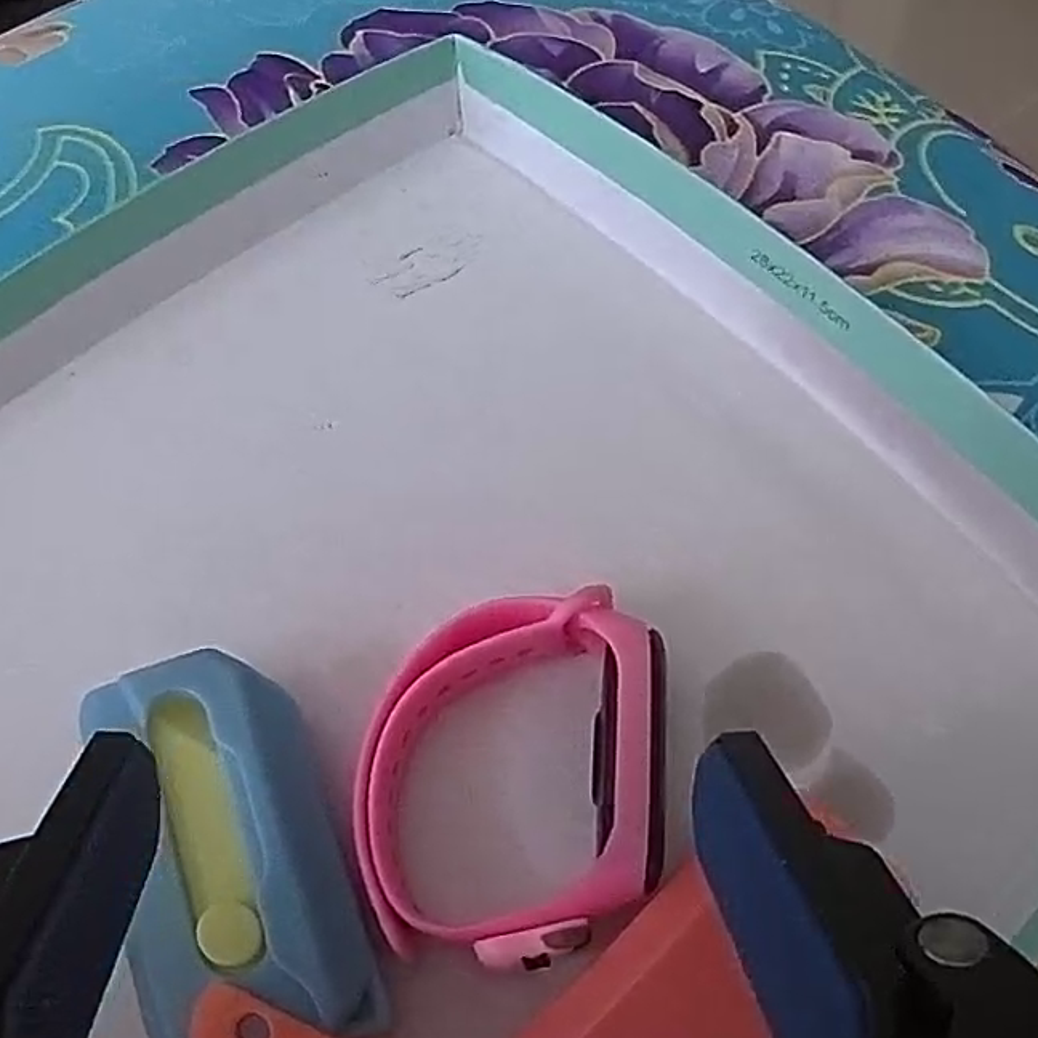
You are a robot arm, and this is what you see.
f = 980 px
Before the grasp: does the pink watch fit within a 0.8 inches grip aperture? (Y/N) N.
